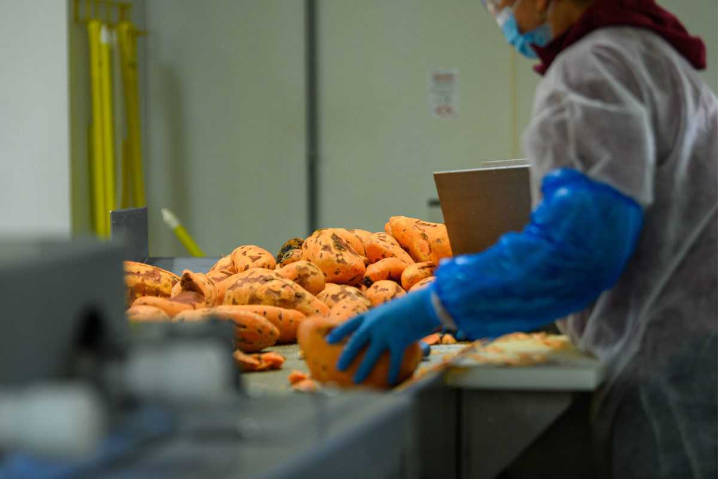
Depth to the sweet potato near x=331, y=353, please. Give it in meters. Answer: Around 2.019 m.
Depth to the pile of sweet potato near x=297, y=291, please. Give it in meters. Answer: Around 2.567 m.
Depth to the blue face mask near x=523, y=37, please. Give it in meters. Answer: Around 2.203 m.
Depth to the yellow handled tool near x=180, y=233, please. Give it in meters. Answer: Around 4.300 m.
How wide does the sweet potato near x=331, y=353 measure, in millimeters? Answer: I'd estimate 101 mm.
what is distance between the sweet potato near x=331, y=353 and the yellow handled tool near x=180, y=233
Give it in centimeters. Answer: It comes to 235.8 cm.
